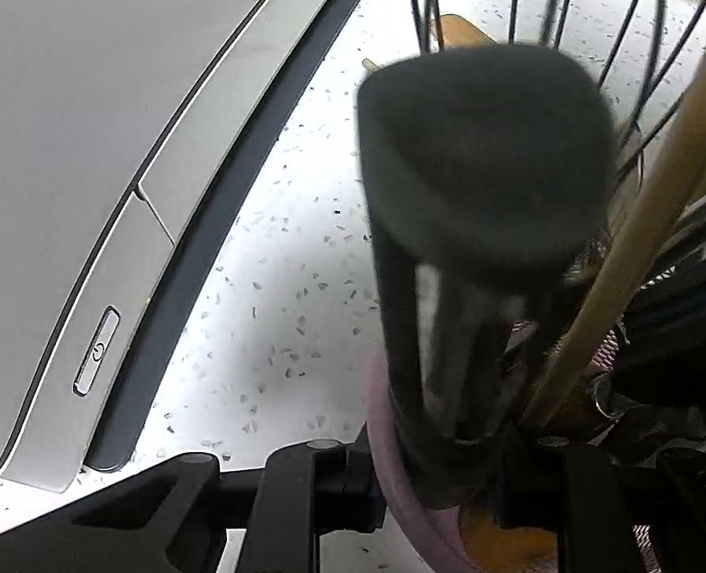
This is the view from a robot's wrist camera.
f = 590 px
Question: Quick check: how far is the spot at (301, 232) from the spot at (174, 233) (cm)?
Answer: approx 5.4 centimetres

Question: In this image, which is closer: the spot at (110, 187) or the spot at (301, 232)?
Answer: The spot at (110, 187) is in front.

Question: Kindly provide the distance between the spot at (145, 377) and the spot at (612, 18). In cm, please.
Answer: Roughly 30.9 centimetres.

Question: Find the distance between the spot at (110, 187) and the spot at (623, 71). In cm, please.
Answer: Around 25.6 centimetres, point to point.

Question: For my depth test, please say which of the spot at (623, 71) and the spot at (174, 233) is the farther object.
Answer: Looks like the spot at (623, 71).

Question: Need depth of the spot at (20, 171) from the camera. In cm, please.
Answer: Approximately 12.4 centimetres.

